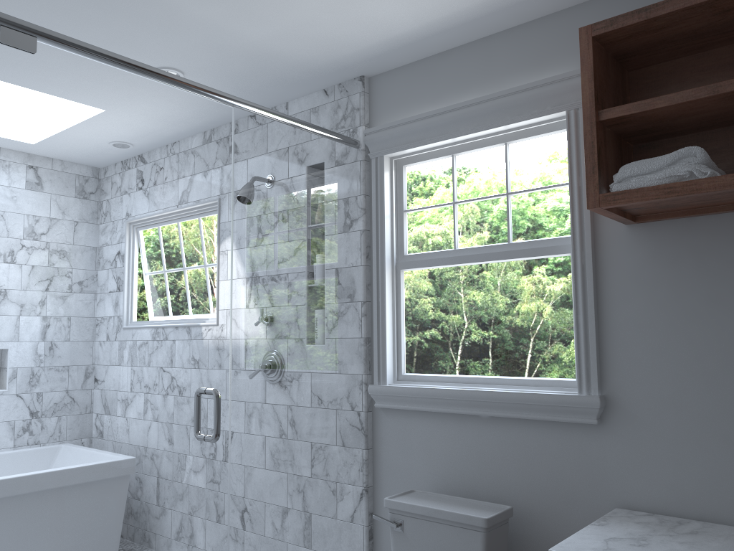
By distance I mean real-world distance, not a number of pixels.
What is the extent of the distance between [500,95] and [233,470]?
12.0 ft

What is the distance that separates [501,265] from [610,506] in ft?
42.8

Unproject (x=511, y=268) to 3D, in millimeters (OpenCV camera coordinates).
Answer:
(3374, -159, 14848)

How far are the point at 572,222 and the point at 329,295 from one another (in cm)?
386

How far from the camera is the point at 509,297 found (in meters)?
14.7

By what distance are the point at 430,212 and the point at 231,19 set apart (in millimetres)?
13674

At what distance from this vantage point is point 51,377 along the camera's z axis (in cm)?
545

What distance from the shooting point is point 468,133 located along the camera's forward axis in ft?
8.43

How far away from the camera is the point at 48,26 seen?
8.11ft

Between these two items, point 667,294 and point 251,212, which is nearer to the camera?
point 667,294

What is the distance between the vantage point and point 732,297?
195 cm

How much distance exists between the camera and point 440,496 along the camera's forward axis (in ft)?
8.06

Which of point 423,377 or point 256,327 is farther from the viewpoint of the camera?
point 256,327

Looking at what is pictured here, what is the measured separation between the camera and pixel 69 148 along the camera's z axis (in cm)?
637

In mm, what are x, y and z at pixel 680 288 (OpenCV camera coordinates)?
(1010, 40, 2047)

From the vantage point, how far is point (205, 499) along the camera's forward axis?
4847 mm

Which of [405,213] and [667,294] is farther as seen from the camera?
[405,213]

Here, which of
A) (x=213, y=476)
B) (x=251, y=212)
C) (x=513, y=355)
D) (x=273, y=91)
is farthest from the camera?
(x=513, y=355)

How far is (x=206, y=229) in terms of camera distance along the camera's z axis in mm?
6248

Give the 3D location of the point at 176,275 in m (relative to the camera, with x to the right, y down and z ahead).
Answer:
(-1.82, 0.00, 6.09)

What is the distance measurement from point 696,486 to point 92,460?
14.5 ft

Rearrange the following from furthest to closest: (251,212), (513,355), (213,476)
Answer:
(513,355) > (251,212) > (213,476)

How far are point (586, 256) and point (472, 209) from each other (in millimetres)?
13614
